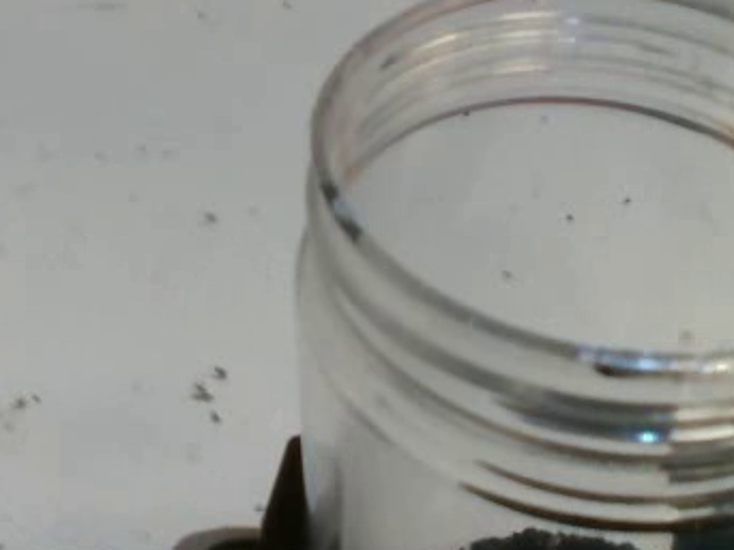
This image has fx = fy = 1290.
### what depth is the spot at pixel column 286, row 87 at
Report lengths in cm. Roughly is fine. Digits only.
57

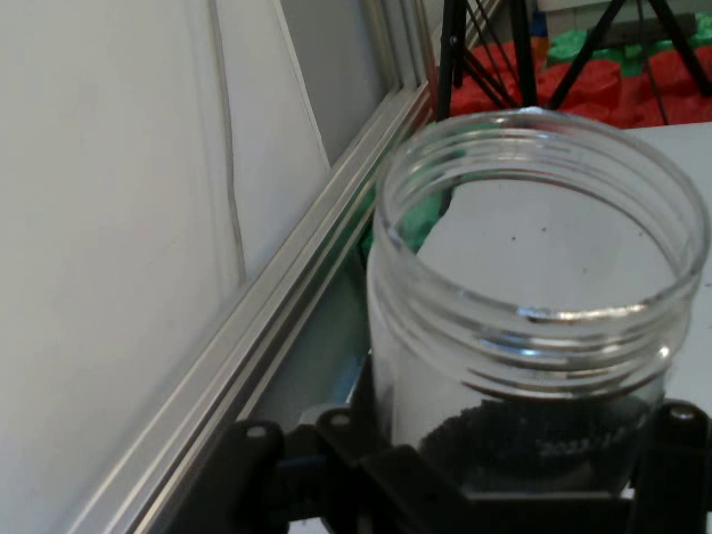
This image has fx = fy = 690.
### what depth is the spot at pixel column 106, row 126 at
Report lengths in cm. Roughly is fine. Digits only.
58

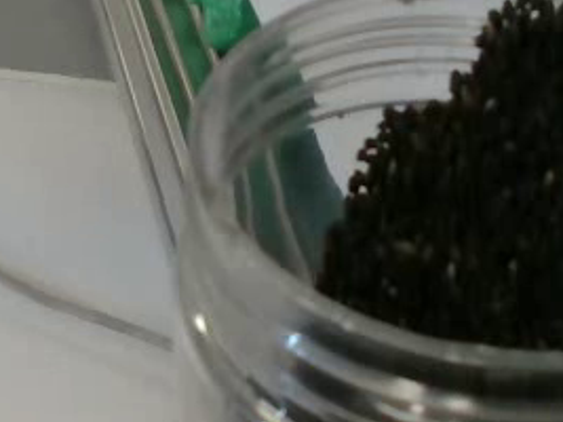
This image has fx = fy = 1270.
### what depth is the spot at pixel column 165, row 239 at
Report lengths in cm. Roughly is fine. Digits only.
81

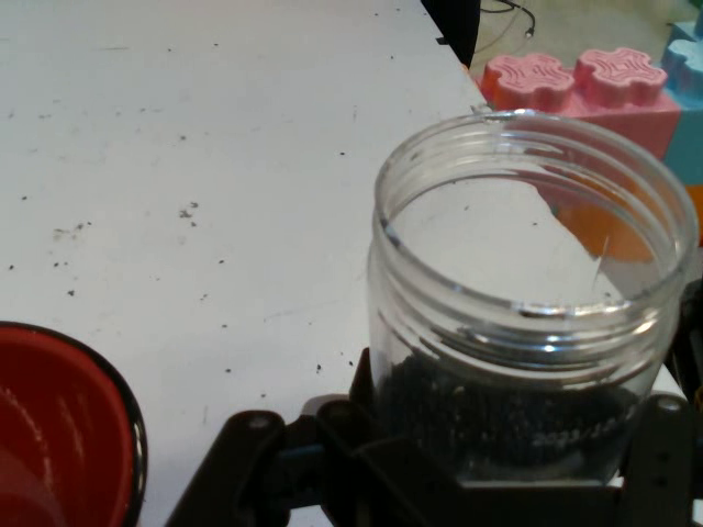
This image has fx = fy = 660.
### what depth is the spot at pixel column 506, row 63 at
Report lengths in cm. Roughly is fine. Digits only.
100

